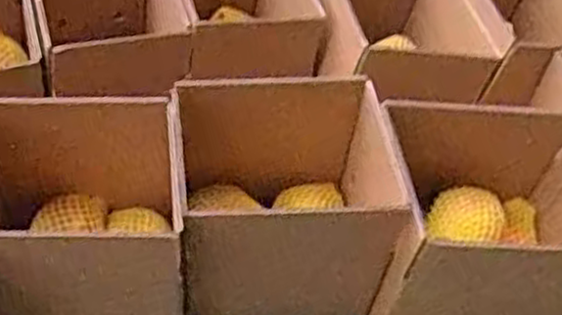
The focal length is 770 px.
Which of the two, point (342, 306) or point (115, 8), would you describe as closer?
point (342, 306)

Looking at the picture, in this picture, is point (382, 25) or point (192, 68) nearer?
point (192, 68)

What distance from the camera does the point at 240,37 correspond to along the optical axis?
86.3cm

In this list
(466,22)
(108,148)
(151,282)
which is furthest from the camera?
(466,22)

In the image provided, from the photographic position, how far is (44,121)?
29.64 inches

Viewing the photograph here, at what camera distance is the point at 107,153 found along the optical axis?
80.2 centimetres

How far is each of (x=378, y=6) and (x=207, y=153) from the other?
1.097ft

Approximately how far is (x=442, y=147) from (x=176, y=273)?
0.305m

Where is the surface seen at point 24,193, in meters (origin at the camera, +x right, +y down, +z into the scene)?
(-0.278, 0.039, 0.825)

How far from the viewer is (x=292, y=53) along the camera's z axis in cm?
89.7

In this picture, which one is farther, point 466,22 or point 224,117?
point 466,22

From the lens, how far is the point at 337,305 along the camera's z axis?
0.830 meters

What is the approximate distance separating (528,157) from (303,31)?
0.279 metres

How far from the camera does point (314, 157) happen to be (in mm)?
868

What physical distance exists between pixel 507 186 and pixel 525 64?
5.32 inches

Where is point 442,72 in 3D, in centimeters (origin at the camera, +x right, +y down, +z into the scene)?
(17.6, -9.3, 85.7)

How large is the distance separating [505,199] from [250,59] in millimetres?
326

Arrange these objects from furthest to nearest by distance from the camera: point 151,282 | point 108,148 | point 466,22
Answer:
1. point 466,22
2. point 108,148
3. point 151,282

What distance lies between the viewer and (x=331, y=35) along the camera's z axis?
35.04 inches

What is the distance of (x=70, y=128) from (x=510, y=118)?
44.3 cm

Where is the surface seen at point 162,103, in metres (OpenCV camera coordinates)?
(-0.118, -0.054, 0.759)

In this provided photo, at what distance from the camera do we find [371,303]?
2.734 ft

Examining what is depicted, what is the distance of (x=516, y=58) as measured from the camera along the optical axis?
2.817 ft
